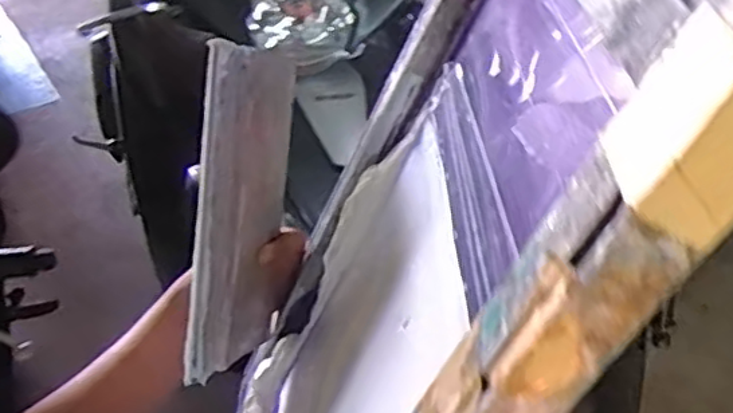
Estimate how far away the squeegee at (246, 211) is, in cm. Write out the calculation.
Endpoints: (250, 45), (224, 371)
True size ≈ 25.8 cm
Size in pixels = sqrt((250 - 224)^2 + (371 - 45)^2) = 327 px
Focal length ≈ 760 px
Depth = focal length * true size / size in pixels = 760 * 25.8 / 327 = 60.0 cm
